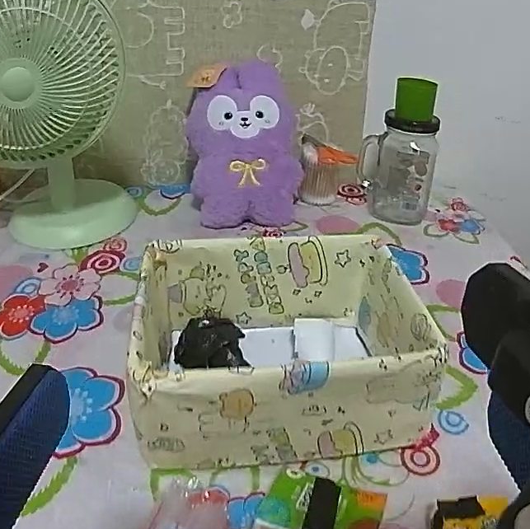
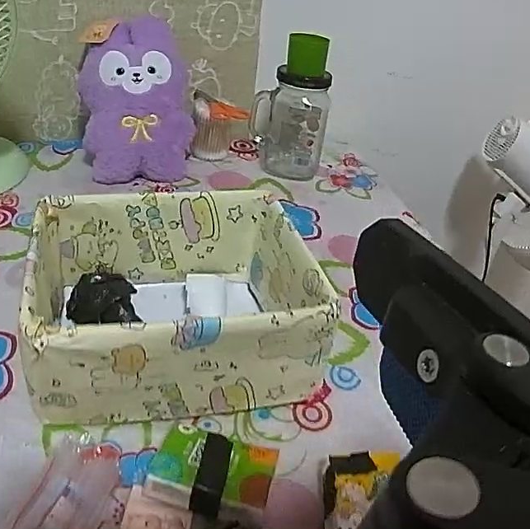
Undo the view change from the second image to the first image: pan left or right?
right
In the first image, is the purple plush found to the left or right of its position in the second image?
right
